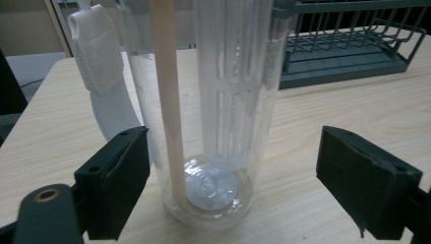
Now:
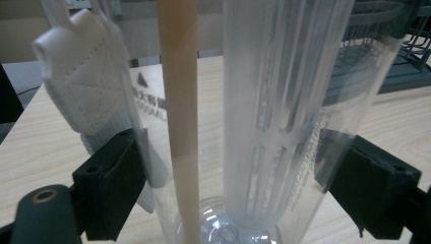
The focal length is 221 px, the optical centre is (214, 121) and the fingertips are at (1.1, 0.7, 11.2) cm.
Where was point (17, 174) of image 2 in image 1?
[36, 140]
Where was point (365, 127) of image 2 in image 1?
[335, 106]
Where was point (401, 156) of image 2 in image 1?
[360, 128]
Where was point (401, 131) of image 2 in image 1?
[366, 109]
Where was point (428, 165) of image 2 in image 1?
[381, 134]
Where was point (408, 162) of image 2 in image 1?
[366, 132]
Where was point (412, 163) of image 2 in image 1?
[369, 133]
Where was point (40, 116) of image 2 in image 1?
[50, 96]
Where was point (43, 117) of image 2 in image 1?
[52, 97]
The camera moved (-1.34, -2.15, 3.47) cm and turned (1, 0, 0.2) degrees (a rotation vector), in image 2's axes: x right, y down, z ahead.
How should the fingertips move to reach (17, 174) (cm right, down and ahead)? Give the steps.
Same point in image 1: (36, 140)
Lens distortion: small
Corrected for the turn = (36, 140) rotated by (-1, 0, -0.2) degrees = (36, 145)
Parallax in y = 145 - 174 = -29 px
Pixels from centre = 145 - 121 = 24 px
Depth = (focal length * move down - pixels from centre * move ahead) / parallax = (221 * (-2.15) - 24 * 3.47) / (-29) = (-475.15 - 83.28) / (-29) = -558.43 / (-29) = 19.3 cm
Right of the camera ~ -17.4 cm
Down from the camera ~ 4.6 cm
Offset = (right, down, depth) - fingertips = (-17.4, 4.6, 19.3) - (1.1, 0.7, 11.2) = (-18.5, 3.9, 8.1) cm
If I closed now, would that point be between the fingertips? no
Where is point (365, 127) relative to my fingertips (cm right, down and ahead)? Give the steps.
Same point in image 1: (335, 106)
Lens distortion: small
Corrected for the turn = (335, 106) rotated by (-1, 0, -0.2) degrees = (335, 109)
Parallax in x = 335 - 365 = -30 px
Pixels from centre = 335 - 214 = 121 px
Depth = (focal length * move right - pixels from centre * move ahead) / parallax = (221 * (-1.34) - 121 * 3.47) / (-30) = (-296.14 - 419.87) / (-30) = -716.01 / (-30) = 23.9 cm
Right of the camera ~ 16.5 cm
Down from the camera ~ 0.7 cm
Offset = (right, down, depth) - fingertips = (16.5, 0.7, 23.9) - (1.1, 0.7, 11.2) = (15.4, 0.0, 12.7) cm
If I closed now, would that point be between the fingertips? no
